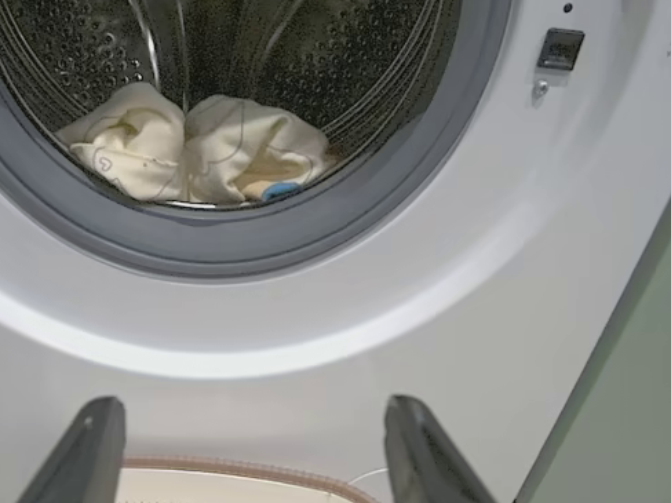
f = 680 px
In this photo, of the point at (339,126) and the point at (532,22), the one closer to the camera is the point at (532,22).
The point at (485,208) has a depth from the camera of 450 millimetres.
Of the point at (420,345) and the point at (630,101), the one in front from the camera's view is the point at (630,101).
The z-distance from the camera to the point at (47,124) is 460 millimetres.
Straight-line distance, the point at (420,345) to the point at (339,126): 171 millimetres.
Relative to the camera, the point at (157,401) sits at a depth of 484 millimetres.
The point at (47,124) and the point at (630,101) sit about 367 millimetres from each other.
